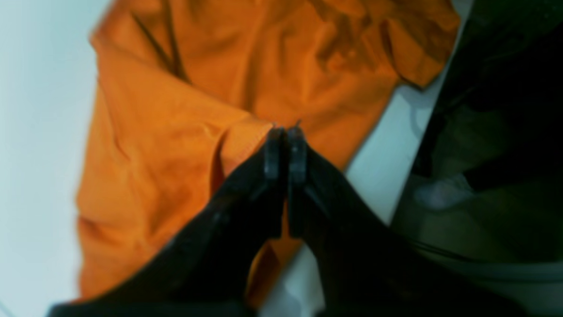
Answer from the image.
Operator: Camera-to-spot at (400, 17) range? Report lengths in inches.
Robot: 12.8
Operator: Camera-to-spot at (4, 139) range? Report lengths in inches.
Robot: 8.2
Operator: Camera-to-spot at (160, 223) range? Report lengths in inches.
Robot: 7.8
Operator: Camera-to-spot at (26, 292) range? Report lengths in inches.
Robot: 6.8
